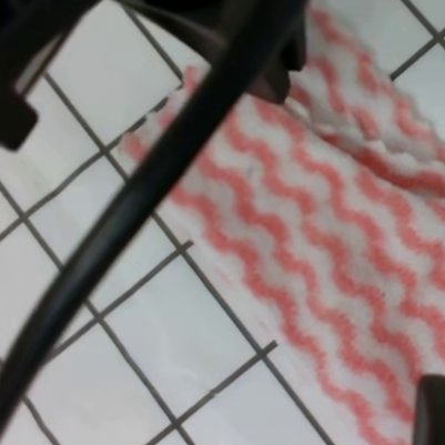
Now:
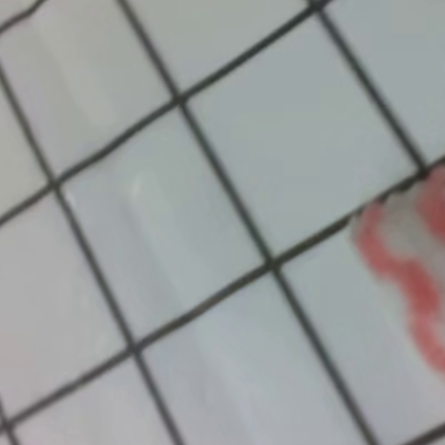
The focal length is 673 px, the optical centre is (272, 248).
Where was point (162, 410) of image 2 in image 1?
[48, 253]
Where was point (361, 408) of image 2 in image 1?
[169, 226]
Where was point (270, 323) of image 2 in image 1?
[109, 188]
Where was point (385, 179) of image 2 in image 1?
[166, 93]
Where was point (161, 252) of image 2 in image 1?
[33, 157]
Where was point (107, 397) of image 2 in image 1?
[10, 253]
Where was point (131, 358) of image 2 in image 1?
[23, 226]
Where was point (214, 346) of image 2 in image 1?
[76, 208]
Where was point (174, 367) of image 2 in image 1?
[52, 226]
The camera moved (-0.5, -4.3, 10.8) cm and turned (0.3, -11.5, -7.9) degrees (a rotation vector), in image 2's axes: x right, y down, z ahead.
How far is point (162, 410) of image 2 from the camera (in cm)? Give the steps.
Same point in image 1: (48, 253)
Lens distortion: small
Corrected for the turn = (48, 253) rotated by (-0.3, 11.5, 7.9) degrees = (191, 236)
Parallax in y = 236 − 410 = -174 px
Pixels from centre = 236 − 248 = -12 px
Depth = (focal length × move down − pixels from centre × move ahead) ÷ parallax = (673 × (-4.3) − (-12) × 10.8) ÷ (-174) = (-2893.9 − (-129.6)) ÷ (-174) = -2764.3 ÷ (-174) = 15.9 cm
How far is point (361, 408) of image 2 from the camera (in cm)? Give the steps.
Same point in image 1: (169, 226)
Lens distortion: small
Corrected for the turn = (169, 226) rotated by (-0.3, 11.5, 7.9) degrees = (308, 225)
Parallax in y = 225 − 408 = -183 px
Pixels from centre = 225 − 248 = -23 px
Depth = (focal length × move down − pixels from centre × move ahead) ÷ parallax = (673 × (-4.3) − (-23) × 10.8) ÷ (-183) = (-2893.9 − (-248.4)) ÷ (-183) = -2645.5 ÷ (-183) = 14.5 cm
